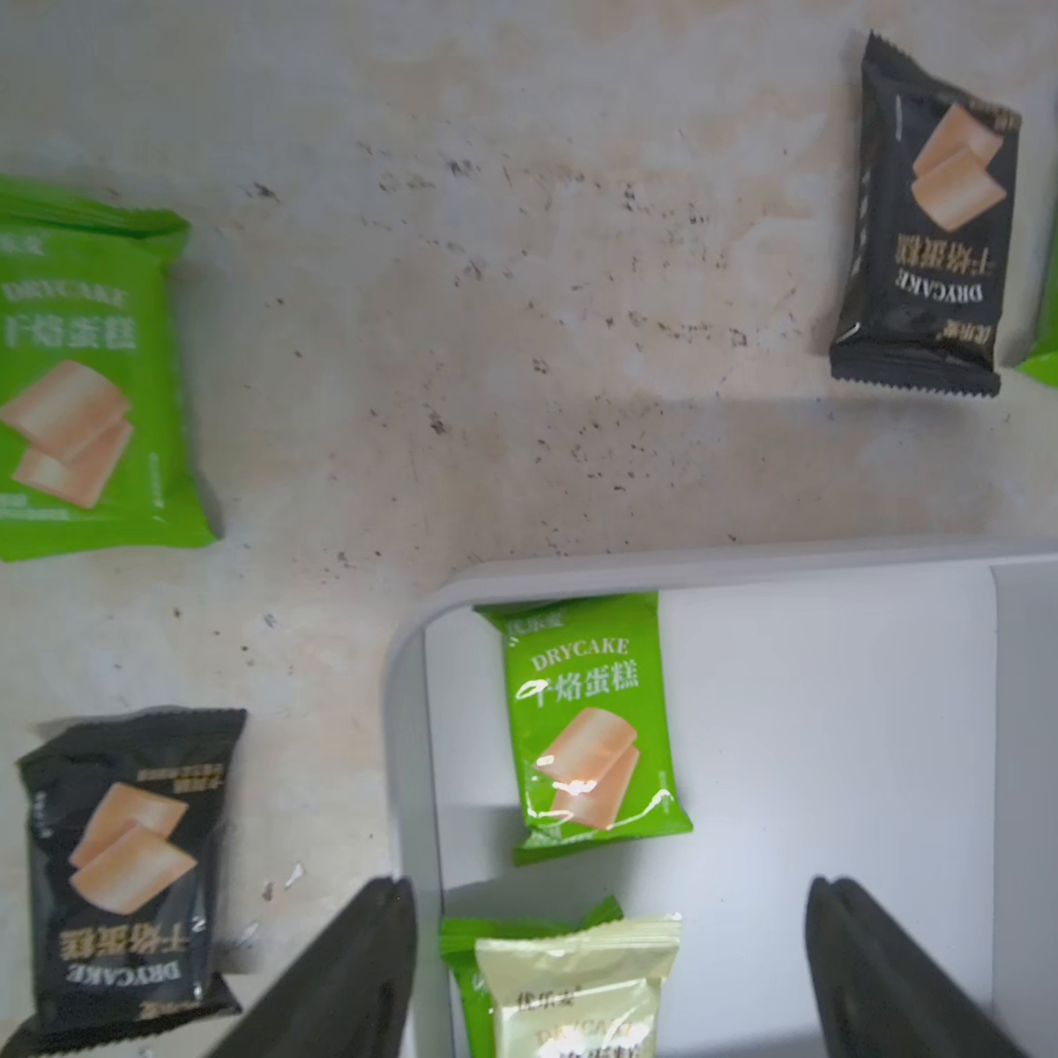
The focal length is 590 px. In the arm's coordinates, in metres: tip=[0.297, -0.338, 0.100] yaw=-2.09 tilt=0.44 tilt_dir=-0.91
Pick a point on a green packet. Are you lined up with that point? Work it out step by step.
Green packet: pixel (590, 724)
Where the gripper would land: (546, 744)
Error right in the picture ≈ 0.011 m
Error up in the picture ≈ 0.004 m
Picture right, in the arm's axes = (cos(yaw), sin(yaw)) = (cos(-2.09), sin(-2.09)) = (-0.496, -0.868)
Picture up, in the arm's axes = (-sin(yaw), cos(yaw)) = (0.868, -0.496)
Move = error right × picture right + error up × picture up = 0.011 × (-0.496, -0.868) + 0.004 × (0.868, -0.496) = (-0.002, -0.012) m
New position = tip + move = (0.297, -0.338) + (-0.002, -0.012) = (0.295, -0.350) m
Length of the move = √((-0.002)² + (-0.012)²) = 0.012 m
Lined up (within 0.02 m)? 0.012 < 0.02, so yes
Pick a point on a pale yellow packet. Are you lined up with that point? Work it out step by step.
Pale yellow packet: pixel (575, 989)
Where the gripper would land: (546, 744)
Error right in the picture ≈ 0.006 m
Error up in the picture ≈ -0.057 m
Picture right, in the arm's axes = (cos(yaw), sin(yaw)) = (cos(-2.09), sin(-2.09)) = (-0.496, -0.868)
Picture up, in the arm's axes = (-sin(yaw), cos(yaw)) = (0.868, -0.496)
Move = error right × picture right + error up × picture up = 0.006 × (-0.496, -0.868) + (-0.057) × (0.868, -0.496) = (-0.052, 0.023) m
New position = tip + move = (0.297, -0.338) + (-0.052, 0.023) = (0.245, -0.315) m
Length of the move = √((-0.052)² + 0.023²) = 0.057 m
Lined up (within 0.02 m)? 0.057 ≥ 0.02, so no
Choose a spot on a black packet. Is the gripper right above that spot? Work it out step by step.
Black packet: pixel (125, 860)
Where the gripper would land: (546, 744)
Error right in the picture ≈ -0.109 m
Error up in the picture ≈ -0.030 m
Picture right, in the arm's axes = (cos(yaw), sin(yaw)) = (cos(-2.09), sin(-2.09)) = (-0.496, -0.868)
Picture up, in the arm's axes = (-sin(yaw), cos(yaw)) = (0.868, -0.496)
Move = error right × picture right + error up × picture up = -0.109 × (-0.496, -0.868) + (-0.030) × (0.868, -0.496) = (0.028, 0.109) m
New position = tip + move = (0.297, -0.338) + (0.028, 0.109) = (0.325, -0.229) m
Length of the move = √(0.028² + 0.109²) = 0.113 m
Lined up (within 0.02 m)? 0.113 ≥ 0.02, so no
